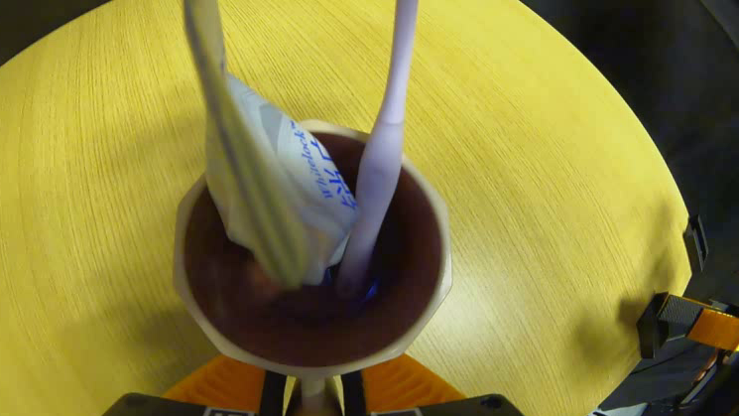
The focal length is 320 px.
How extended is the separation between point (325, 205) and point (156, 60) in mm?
273

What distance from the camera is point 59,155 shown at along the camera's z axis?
0.569 feet

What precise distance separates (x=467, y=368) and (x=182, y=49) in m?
0.395

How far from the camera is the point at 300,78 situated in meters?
0.240

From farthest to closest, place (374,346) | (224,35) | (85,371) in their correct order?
(224,35) > (85,371) > (374,346)

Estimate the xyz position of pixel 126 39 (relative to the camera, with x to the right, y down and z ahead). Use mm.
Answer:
(-246, -202, 214)

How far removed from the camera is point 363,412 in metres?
0.074

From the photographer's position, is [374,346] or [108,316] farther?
[108,316]

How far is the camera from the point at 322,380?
9.5 cm

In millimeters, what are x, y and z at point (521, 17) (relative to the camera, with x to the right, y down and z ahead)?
(238, -303, 347)

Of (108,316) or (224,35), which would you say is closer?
(108,316)

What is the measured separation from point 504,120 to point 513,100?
0.123 feet

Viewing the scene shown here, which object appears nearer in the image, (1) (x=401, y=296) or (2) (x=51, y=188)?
(1) (x=401, y=296)

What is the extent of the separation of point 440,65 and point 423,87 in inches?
1.76

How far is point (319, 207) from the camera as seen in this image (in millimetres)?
84

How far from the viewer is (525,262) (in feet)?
0.788

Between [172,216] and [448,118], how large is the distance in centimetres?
23.7

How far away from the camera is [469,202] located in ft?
0.795

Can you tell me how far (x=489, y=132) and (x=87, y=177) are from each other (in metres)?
0.346

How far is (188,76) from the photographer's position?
220 mm

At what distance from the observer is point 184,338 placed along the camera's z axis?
0.171 metres

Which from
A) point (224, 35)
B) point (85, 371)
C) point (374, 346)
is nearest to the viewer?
point (374, 346)

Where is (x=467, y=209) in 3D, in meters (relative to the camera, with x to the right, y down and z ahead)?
(0.077, 0.002, 0.240)
